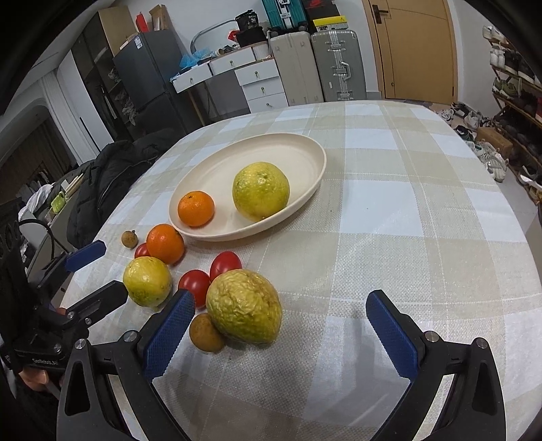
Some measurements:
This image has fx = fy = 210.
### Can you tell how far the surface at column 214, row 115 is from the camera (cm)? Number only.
264.7

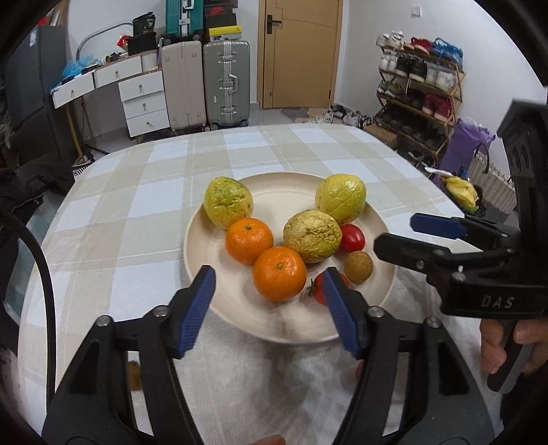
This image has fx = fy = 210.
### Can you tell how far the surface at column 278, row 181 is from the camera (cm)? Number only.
30.1

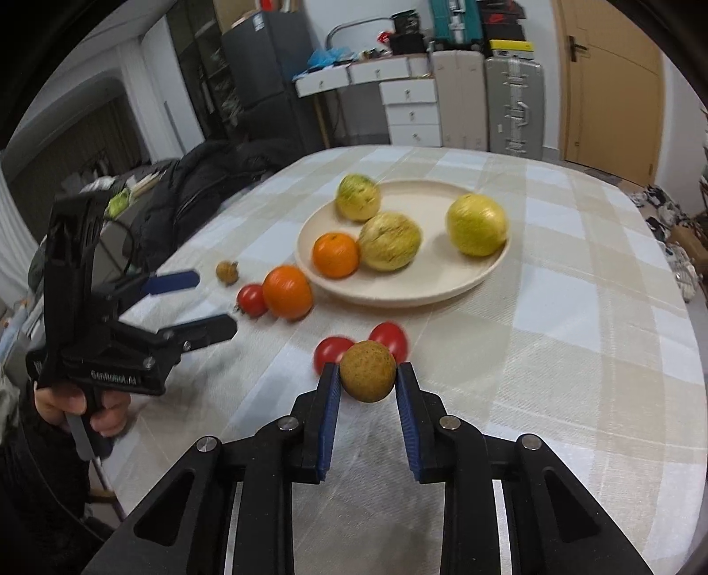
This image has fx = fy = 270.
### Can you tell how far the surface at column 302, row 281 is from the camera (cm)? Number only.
20.0

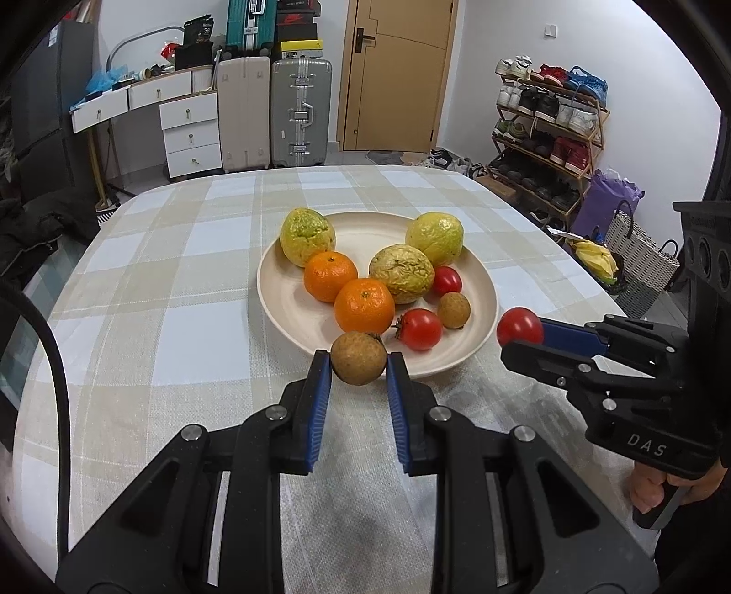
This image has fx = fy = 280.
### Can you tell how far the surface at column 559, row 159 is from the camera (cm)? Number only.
125.9

